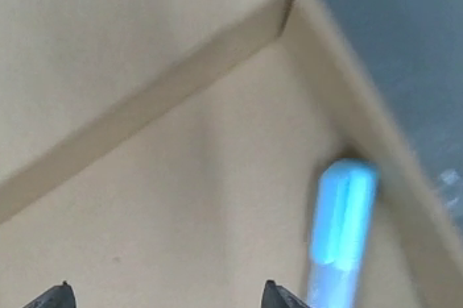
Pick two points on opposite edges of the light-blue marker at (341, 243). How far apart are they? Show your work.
Physical size ~ 2.3 cm
Edge pixels: (310, 238), (364, 248)
Size in pixels = sqrt((364 - 310)**2 + (248 - 238)**2) = 55 px
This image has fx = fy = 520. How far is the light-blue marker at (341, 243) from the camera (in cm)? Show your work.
Distance = focal length * physical size / size in pixels = 520 * 2.3 / 55 = 21.7 cm
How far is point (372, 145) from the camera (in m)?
0.20
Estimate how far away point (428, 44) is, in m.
0.22
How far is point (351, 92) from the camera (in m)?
0.19
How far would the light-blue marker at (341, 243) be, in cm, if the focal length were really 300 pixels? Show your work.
Distance = focal length * physical size / size in pixels = 300 * 2.3 / 55 = 12.5 cm
